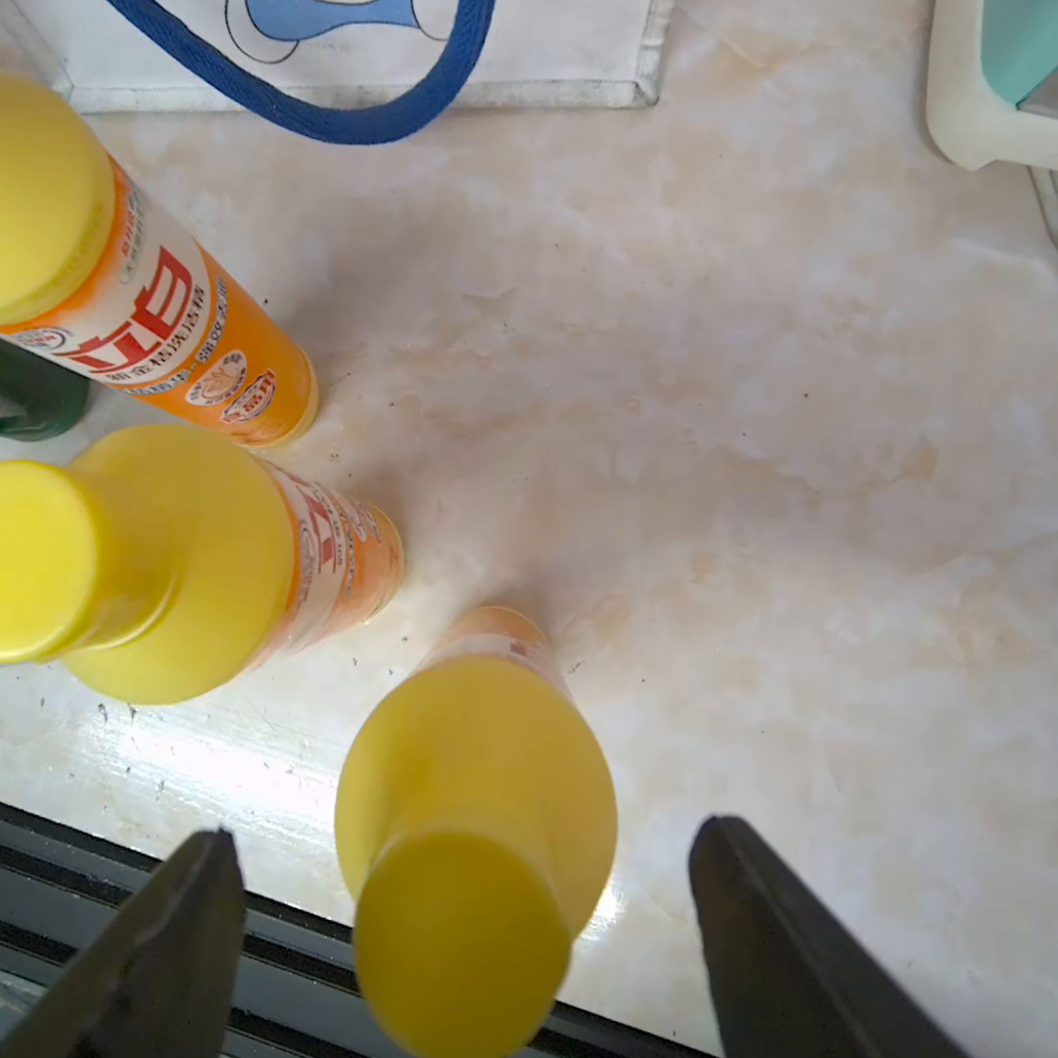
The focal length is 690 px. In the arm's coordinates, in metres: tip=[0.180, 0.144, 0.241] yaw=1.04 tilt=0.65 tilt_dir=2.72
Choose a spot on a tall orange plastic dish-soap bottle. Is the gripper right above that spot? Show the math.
Tall orange plastic dish-soap bottle: at (475, 790)
Where the gripper would land: (472, 867)
Offset right in the image ≈ 0.000 m
Offset up in the image ≈ 0.007 m
Image right, in the arm's axes = (cos(yaw), sin(yaw)) = (cos(1.04), sin(1.04)) = (0.506, 0.862)
Image up, in the arm's axes = (-sin(yaw), cos(yaw)) = (-0.862, 0.506)
Move = offset right * image right + offset up * image up = 0.000 * (0.506, 0.862) + 0.007 * (-0.862, 0.506) = (-0.006, 0.004) m
Goal = tip + move = (0.180, 0.144) + (-0.006, 0.004) = (0.174, 0.148) m
Distance to move = sqrt((-0.006)^2 + 0.004^2) = 0.007 m
Lined up (within 0.02 m)? 0.007 < 0.02, so yes
